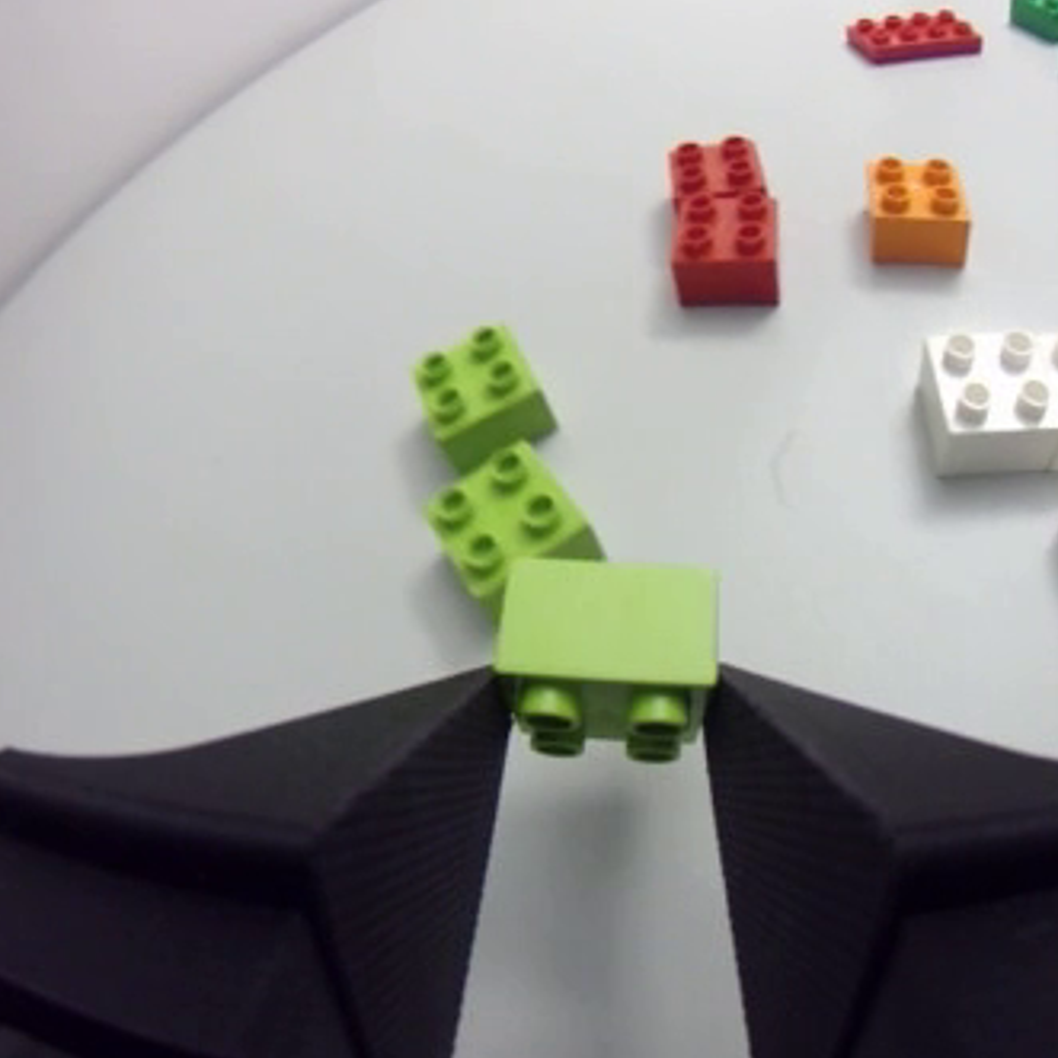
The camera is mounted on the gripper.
Q: With a dark bar growing down from the image's top, would the green brick @ <608, 628> stay uncovered longer than the lime brick @ <481, 388>? Answer in JSON.
A: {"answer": "yes"}
Q: If a depth map placed the green brick @ <608, 628> at the distance where the lime brick @ <481, 388> really is, would the mapped distance for the green brick @ <608, 628> be too high or too low? Answer in JSON.
A: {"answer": "too high"}
